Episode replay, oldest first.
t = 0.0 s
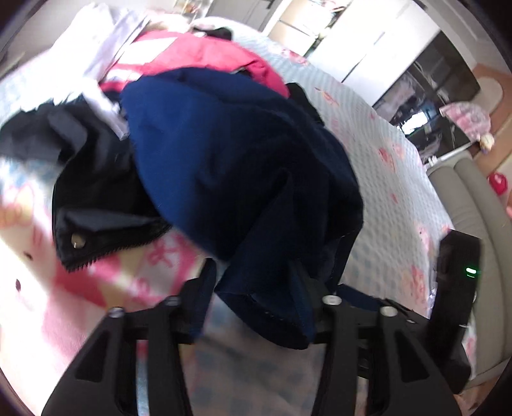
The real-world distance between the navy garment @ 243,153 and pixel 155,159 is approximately 5.4 cm.
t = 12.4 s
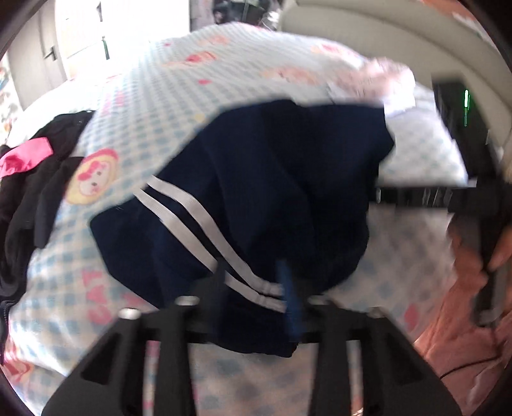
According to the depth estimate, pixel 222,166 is 14.6 cm from the camera.
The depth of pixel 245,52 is 58.2 cm.
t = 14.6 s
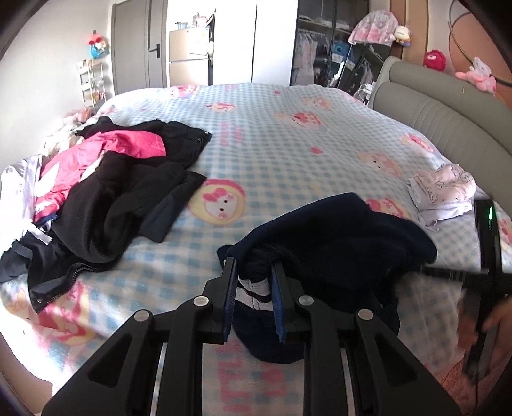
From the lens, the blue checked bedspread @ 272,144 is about 53.4 cm away.
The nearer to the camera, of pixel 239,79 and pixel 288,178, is pixel 288,178.
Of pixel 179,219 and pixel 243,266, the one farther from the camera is pixel 179,219.
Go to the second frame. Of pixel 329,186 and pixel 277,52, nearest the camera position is pixel 329,186.
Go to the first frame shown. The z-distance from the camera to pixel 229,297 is 12.2 cm.
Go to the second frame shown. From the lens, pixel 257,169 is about 13.8 cm away.
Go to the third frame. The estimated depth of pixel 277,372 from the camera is 15.1 cm.
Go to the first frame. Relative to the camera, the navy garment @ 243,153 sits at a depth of 10.2 cm.
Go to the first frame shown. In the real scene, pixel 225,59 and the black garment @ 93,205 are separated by 26.9 cm, point to point.
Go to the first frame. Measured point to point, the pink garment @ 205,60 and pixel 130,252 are 27.3 cm apart.
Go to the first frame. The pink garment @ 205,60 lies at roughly 22.3 cm from the camera.
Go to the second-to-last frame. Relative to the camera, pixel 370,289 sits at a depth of 14.9 cm.
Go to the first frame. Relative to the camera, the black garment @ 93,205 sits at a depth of 10.5 cm.
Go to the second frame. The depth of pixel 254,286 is 13.9 cm.
